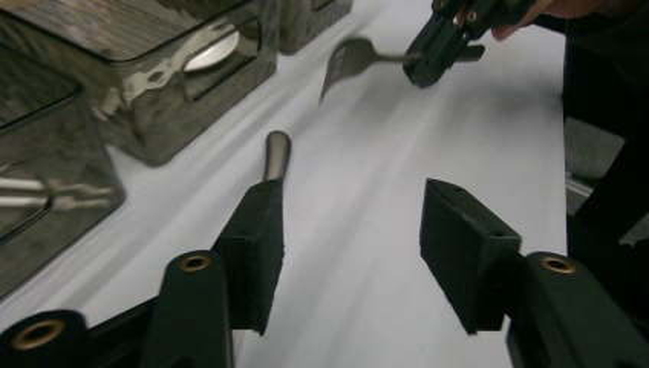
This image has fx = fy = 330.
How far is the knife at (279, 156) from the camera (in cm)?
23.4
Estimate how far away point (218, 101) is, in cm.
24.0
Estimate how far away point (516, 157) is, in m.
0.280
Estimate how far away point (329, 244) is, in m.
0.201
